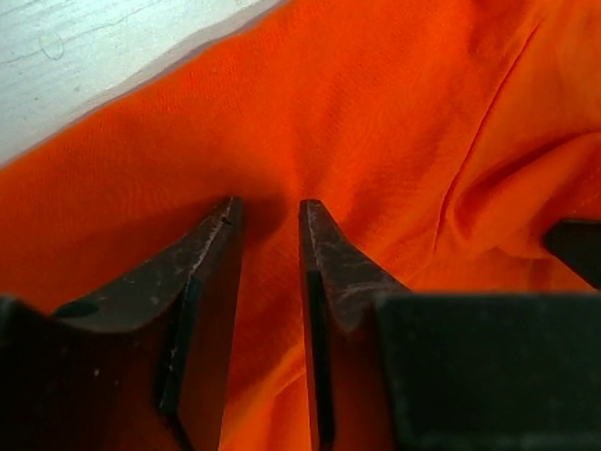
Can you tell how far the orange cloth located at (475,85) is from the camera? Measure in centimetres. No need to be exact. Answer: about 18 centimeters
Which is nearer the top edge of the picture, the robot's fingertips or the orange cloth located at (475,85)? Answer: the orange cloth located at (475,85)
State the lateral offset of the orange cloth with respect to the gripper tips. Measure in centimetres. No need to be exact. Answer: 7 centimeters right
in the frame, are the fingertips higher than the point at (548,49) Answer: no
